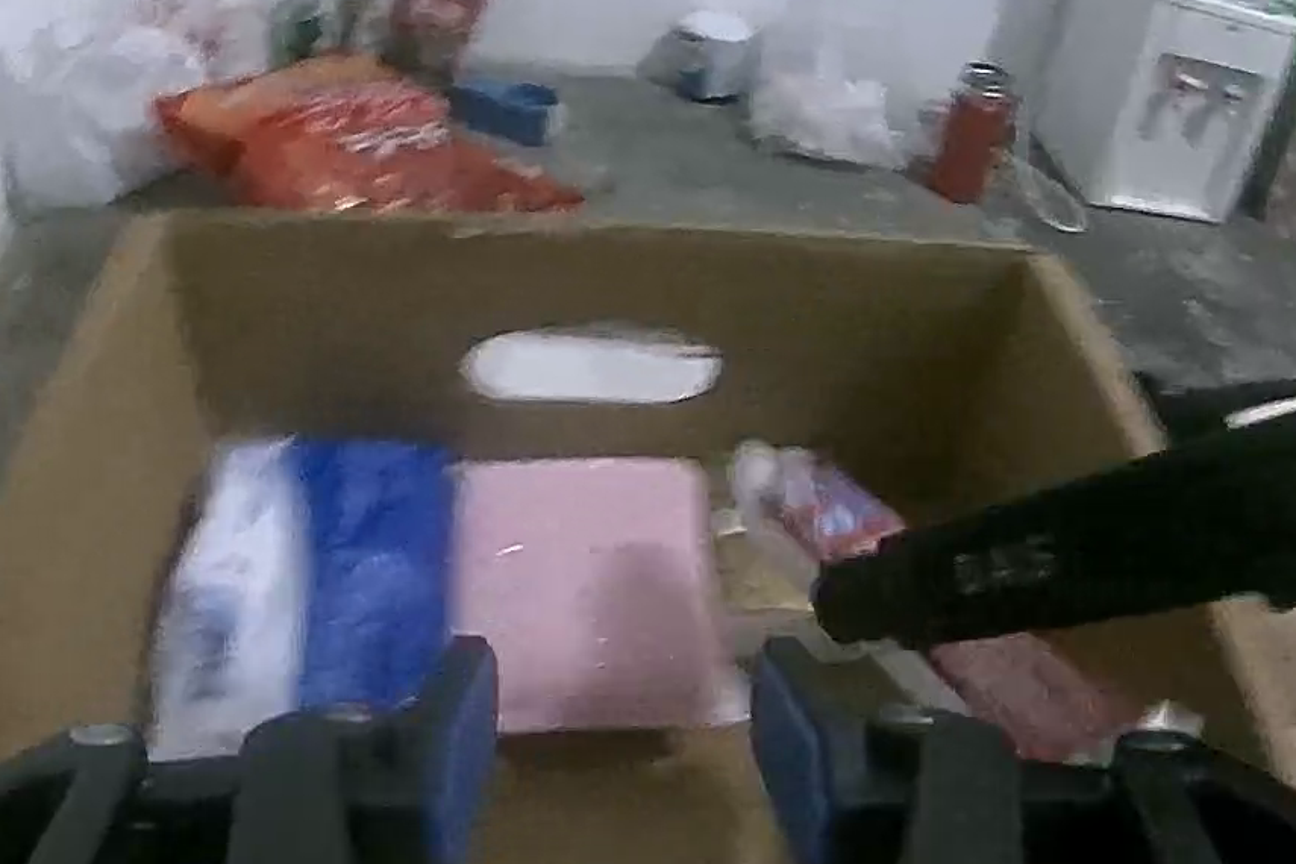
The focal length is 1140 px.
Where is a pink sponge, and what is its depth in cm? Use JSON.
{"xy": [584, 566], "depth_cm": 34.5}
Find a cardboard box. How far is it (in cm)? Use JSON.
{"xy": [955, 373], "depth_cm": 37.0}
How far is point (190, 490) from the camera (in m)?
0.35
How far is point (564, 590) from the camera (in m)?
0.34
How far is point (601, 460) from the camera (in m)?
0.39
